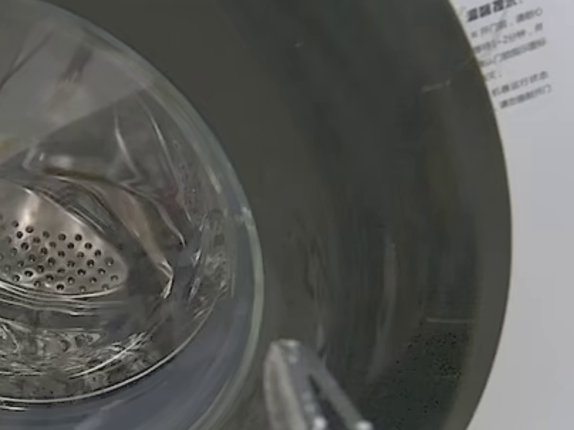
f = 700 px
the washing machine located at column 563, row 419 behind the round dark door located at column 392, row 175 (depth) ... 112 mm
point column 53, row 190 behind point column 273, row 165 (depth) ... 71 mm
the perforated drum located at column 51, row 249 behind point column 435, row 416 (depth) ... 60 mm
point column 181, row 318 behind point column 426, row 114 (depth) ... 120 mm
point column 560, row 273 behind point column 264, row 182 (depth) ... 58 mm
